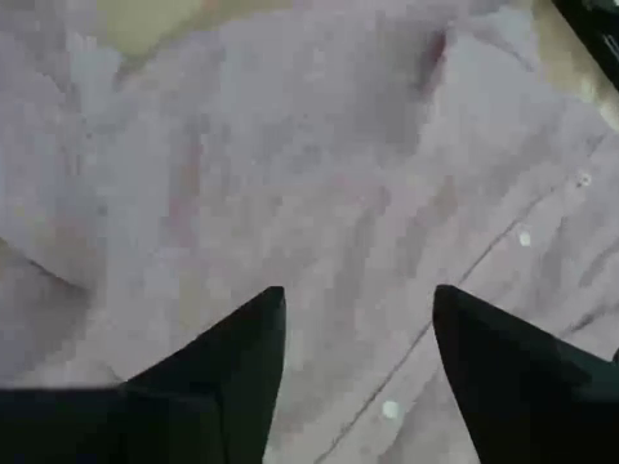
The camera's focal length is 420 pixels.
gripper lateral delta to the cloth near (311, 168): 2.3 cm to the left.
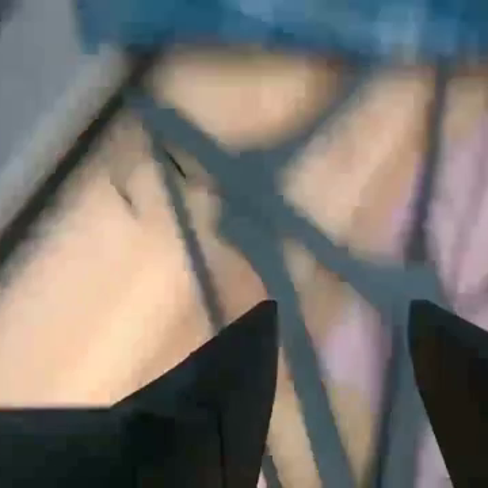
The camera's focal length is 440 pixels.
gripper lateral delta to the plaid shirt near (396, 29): 5.4 cm to the right.
